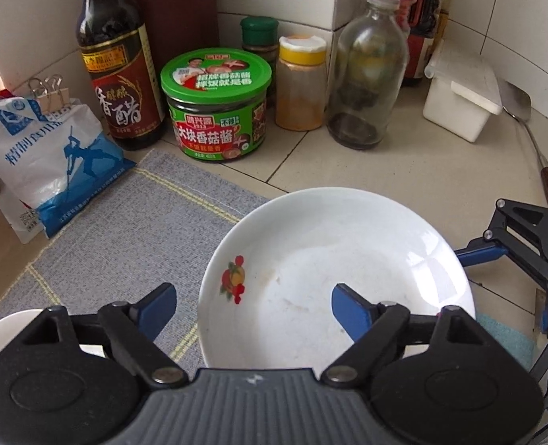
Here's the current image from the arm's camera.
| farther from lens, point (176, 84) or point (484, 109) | point (484, 109) |
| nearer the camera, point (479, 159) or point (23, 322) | point (23, 322) |
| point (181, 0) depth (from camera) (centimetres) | 22.6 |
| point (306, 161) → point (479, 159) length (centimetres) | 23.6 |
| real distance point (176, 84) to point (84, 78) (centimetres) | 16.2 |
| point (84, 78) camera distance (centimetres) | 26.9 |
